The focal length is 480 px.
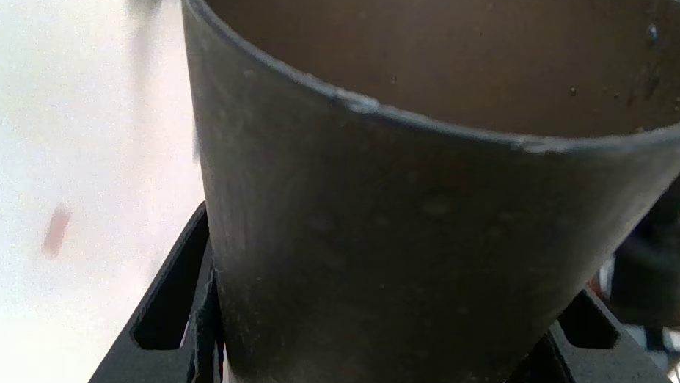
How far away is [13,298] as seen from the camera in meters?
0.189

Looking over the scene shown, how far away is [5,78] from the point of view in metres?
0.155

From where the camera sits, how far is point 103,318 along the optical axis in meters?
0.224

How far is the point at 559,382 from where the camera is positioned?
8.3 cm

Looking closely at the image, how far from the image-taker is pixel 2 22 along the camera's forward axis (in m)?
0.150

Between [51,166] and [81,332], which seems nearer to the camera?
[51,166]

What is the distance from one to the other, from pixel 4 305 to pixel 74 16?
0.123 m

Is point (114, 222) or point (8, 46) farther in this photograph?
point (114, 222)

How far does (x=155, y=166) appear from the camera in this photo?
0.740 ft

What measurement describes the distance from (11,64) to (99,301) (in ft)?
0.375

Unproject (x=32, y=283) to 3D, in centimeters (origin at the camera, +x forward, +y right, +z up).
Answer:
(19.1, -13.1, -3.9)

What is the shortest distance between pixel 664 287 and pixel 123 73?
480mm

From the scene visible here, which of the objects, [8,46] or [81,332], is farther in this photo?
[81,332]

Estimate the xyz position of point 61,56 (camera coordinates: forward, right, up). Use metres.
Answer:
(0.166, -0.099, 0.048)

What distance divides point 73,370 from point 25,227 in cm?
9.0

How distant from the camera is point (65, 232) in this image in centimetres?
19.0

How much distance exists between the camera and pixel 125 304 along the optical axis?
0.232 m

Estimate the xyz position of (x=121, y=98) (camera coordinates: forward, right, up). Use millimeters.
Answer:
(190, -89, 37)

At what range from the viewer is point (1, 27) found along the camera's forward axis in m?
0.150

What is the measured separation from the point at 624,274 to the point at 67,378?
0.474 m

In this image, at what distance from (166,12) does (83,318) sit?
0.479ft
